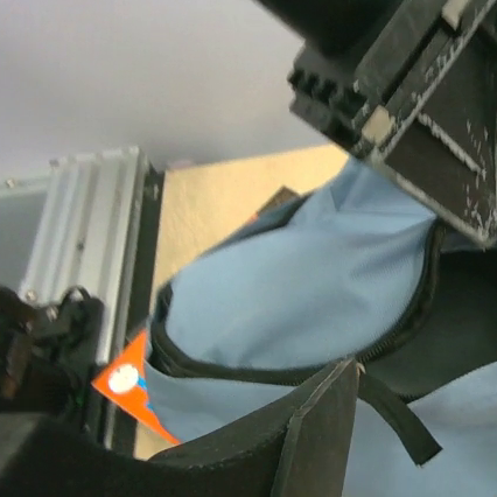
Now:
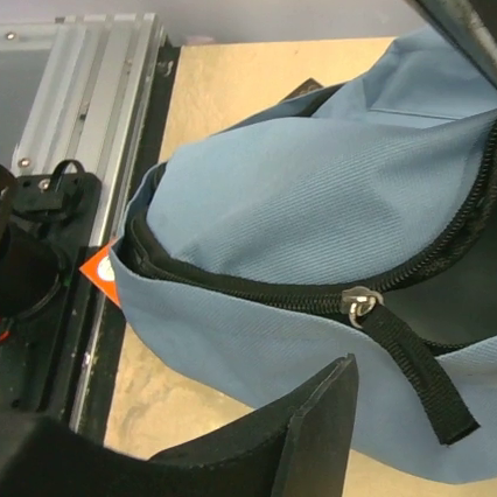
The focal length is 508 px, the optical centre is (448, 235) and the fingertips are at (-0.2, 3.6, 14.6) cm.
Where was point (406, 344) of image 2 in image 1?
[385, 399]
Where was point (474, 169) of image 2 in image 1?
[420, 264]
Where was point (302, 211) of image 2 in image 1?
[296, 311]
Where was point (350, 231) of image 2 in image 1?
[334, 321]
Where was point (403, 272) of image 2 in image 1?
[377, 346]
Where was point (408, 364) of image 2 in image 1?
[388, 413]
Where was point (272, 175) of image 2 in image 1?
[266, 285]
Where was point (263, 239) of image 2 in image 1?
[268, 336]
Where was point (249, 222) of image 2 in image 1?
[255, 324]
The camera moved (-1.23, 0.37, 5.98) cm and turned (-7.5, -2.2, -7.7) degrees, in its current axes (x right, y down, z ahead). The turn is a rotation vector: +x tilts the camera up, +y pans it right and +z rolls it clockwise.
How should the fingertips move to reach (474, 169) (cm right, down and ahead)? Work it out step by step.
In image 1: (420, 264)
Lens distortion: small
Corrected for the turn = (420, 264) rotated by (7.5, 2.2, 7.7) degrees = (440, 195)
Parallax in x = 440 - 474 = -34 px
Pixels from centre = 440 - 448 = -8 px
Depth = (focal length * move right - pixels from centre * move ahead) / parallax = (508 * (-1.23) - (-8) * 5.98) / (-34) = (-624.84 - (-47.84)) / (-34) = -577 / (-34) = 17.0 cm
Right of the camera = (x - centre x) * depth / focal length = (474 - 448) * 17.0 / 508 = 0.9 cm
Down from the camera = (y - centre y) * depth / focal length = (169 - 235) * 17.0 / 508 = -2.2 cm
From the fingertips = (right, down, depth) - fingertips = (0.9, -2.2, 17.0) - (-0.2, 3.6, 14.6) = (1.1, -5.8, 2.4) cm
Between the fingers? no
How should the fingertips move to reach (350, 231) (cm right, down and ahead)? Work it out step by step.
In image 1: (334, 321)
Lens distortion: small
Corrected for the turn = (334, 321) rotated by (7.5, 2.2, 7.7) degrees = (350, 239)
Parallax in y = 239 - 231 = 8 px, too small to triangulate
Estimated depth ≈ 17.4 cm
Right of the camera = (x - centre x) * depth / focal length = (350 - 448) * 17.4 / 508 = -3.4 cm
Down from the camera = (y - centre y) * depth / focal length = (231 - 235) * 17.4 / 508 = -0.1 cm
From the fingertips = (right, down, depth) - fingertips = (-3.4, -0.1, 17.4) - (-0.2, 3.6, 14.6) = (-3.2, -3.7, 2.8) cm
Between the fingers? no
